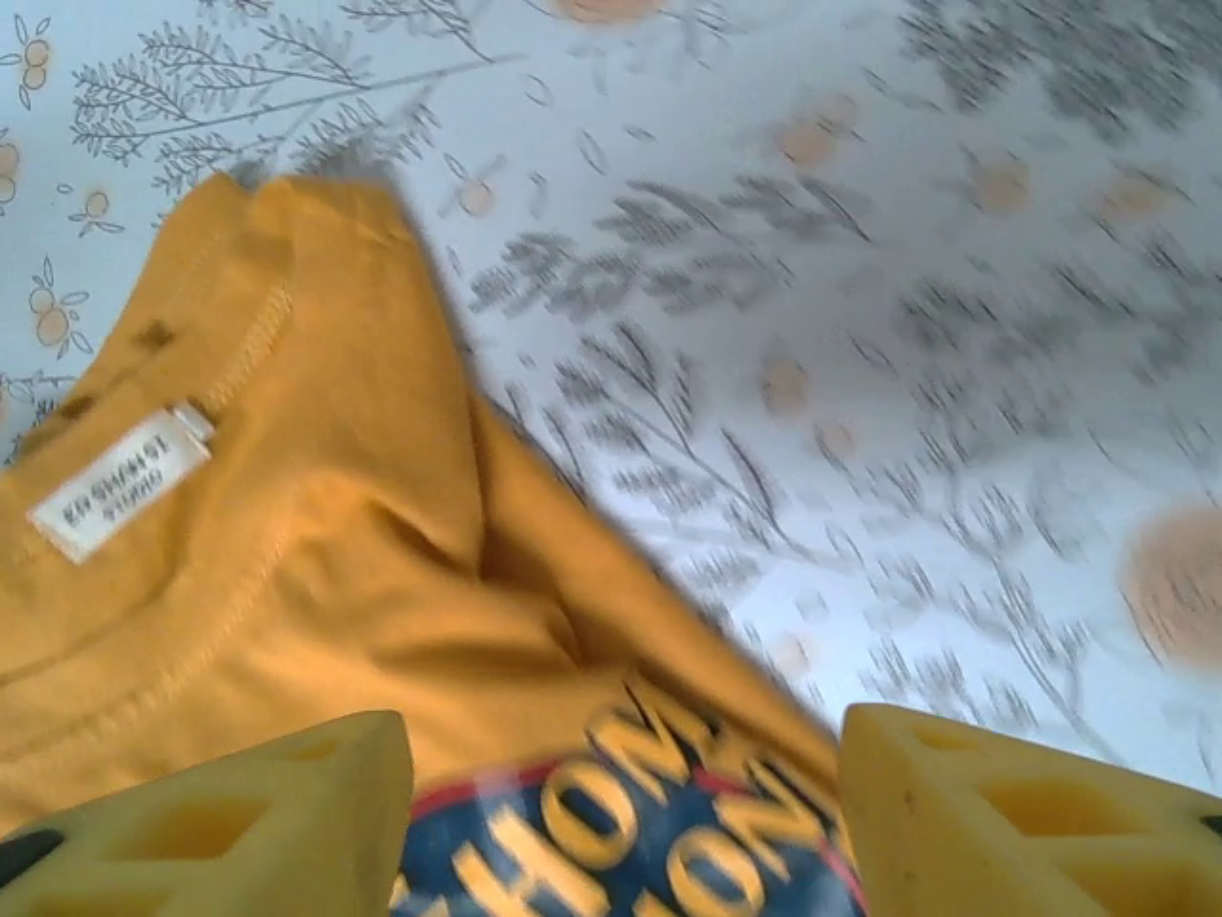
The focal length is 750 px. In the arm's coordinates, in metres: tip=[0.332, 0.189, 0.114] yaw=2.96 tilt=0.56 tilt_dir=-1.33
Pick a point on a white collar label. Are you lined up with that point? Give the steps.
White collar label: at (119, 480)
Spot straight below the gripper: (717, 623)
Gap right in the image: about -0.146 m
Gap up in the image: about 0.038 m
Image right, in the arm's axes = (cos(yaw), sin(yaw)) = (cos(2.96), sin(2.96)) = (-0.984, 0.181)
Image up, in the arm's axes = (-sin(yaw), cos(yaw)) = (-0.181, -0.984)
Move = gap right * image right + gap up * image up = -0.146 * (-0.984, 0.181) + 0.038 * (-0.181, -0.984) = (0.137, -0.064) m
New position = tip + move = (0.332, 0.189) + (0.137, -0.064) = (0.469, 0.125) m
Length of the move = sqrt(0.137^2 + (-0.064)^2) = 0.151 m
Lined up (within 0.02 m)? 0.151 >= 0.02, so no
